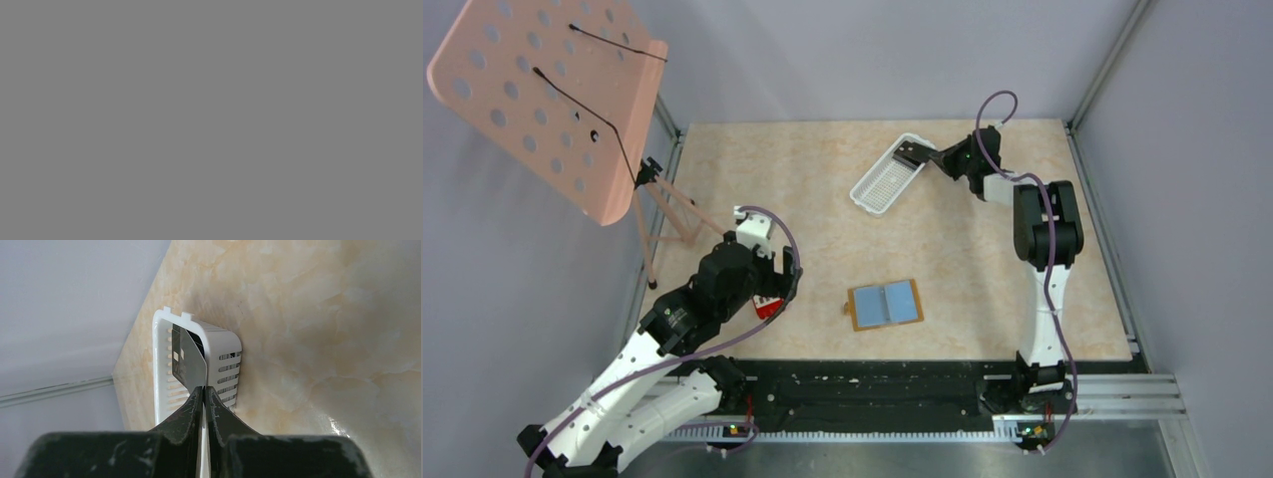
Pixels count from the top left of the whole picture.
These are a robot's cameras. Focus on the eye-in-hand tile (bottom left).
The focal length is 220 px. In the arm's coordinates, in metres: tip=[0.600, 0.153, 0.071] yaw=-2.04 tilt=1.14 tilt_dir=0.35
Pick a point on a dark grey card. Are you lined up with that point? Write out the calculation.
Dark grey card: at (188, 359)
Going straight down, the gripper lands at: (251, 380)
Gap right in the picture ≈ -0.052 m
Gap up in the picture ≈ 0.013 m
Picture right, in the arm's axes = (cos(yaw), sin(yaw)) = (cos(-2.04), sin(-2.04)) = (-0.452, -0.892)
Picture up, in the arm's axes = (-sin(yaw), cos(yaw)) = (0.892, -0.452)
Move = gap right × picture right + gap up × picture up = -0.052 × (-0.452, -0.892) + 0.013 × (0.892, -0.452) = (0.035, 0.041) m
New position = tip + move = (0.600, 0.153) + (0.035, 0.041) = (0.635, 0.194) m
Distance to move = √(0.035² + 0.041²) = 0.054 m
Lined up (within 0.02 m)? 0.054 ≥ 0.02, so no
